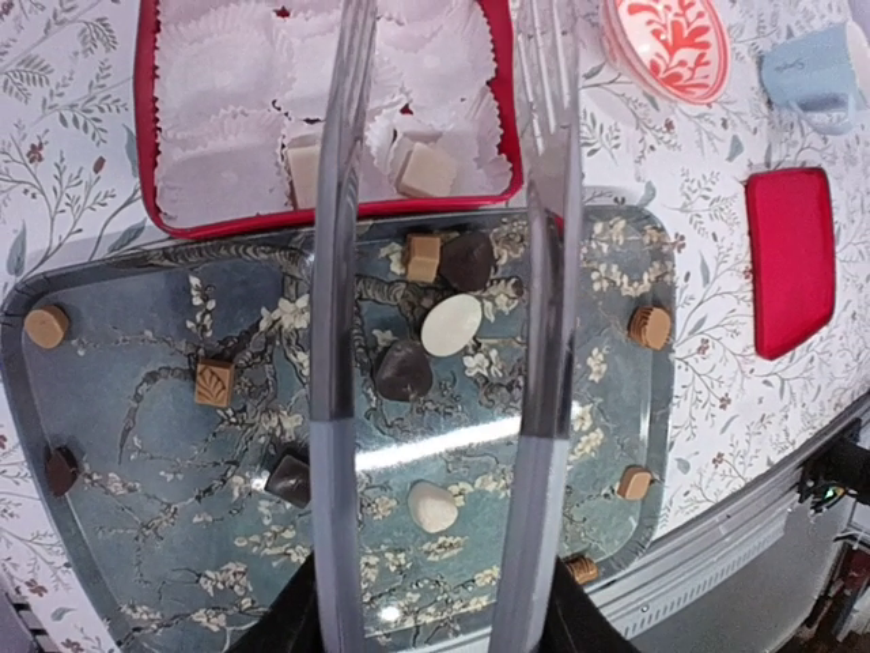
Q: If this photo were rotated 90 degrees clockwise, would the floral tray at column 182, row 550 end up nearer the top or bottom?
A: Top
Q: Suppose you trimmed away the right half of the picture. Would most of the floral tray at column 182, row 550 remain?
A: Yes
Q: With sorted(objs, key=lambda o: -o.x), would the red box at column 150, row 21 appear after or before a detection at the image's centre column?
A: After
